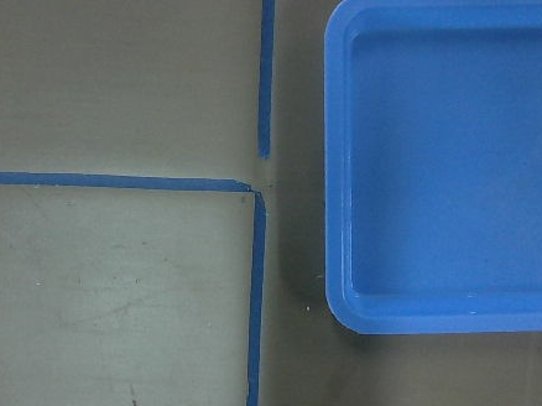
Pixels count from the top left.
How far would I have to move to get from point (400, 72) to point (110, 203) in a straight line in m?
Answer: 0.261m
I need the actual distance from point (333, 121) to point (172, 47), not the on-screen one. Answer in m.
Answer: 0.144m
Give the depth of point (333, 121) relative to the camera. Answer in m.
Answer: 0.445m
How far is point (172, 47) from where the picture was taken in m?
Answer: 0.465m
